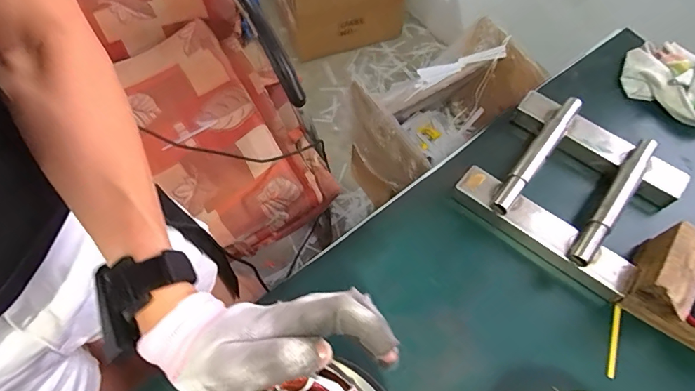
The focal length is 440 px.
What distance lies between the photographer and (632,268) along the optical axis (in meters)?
0.445

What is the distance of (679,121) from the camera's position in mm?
556

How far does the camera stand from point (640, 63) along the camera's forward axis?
0.572 m

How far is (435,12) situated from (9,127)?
1425 mm

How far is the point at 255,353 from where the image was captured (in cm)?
24.0

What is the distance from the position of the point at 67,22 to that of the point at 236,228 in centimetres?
47.6

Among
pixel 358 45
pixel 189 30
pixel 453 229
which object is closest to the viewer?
pixel 453 229

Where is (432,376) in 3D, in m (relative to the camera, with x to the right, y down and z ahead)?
(0.083, 0.176, 0.422)

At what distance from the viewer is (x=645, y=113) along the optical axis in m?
0.569

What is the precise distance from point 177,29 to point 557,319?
822 millimetres

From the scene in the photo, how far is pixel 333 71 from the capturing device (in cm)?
145.8

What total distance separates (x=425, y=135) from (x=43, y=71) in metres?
1.016

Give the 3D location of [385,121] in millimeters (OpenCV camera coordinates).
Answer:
(80, -153, 921)

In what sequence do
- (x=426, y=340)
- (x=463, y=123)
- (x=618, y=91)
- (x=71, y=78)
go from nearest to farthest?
(x=71, y=78)
(x=426, y=340)
(x=618, y=91)
(x=463, y=123)

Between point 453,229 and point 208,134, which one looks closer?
point 453,229

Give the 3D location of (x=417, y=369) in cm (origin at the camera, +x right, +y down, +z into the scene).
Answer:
(6.9, 17.1, 42.7)

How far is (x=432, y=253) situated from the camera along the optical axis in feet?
1.554

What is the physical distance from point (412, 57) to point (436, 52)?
8.3 centimetres

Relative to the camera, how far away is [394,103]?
1.036 metres

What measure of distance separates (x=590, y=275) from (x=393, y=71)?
46.59 inches

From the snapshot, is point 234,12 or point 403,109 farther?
point 403,109

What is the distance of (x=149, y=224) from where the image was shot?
0.281 meters

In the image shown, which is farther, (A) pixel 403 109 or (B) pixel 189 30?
(A) pixel 403 109
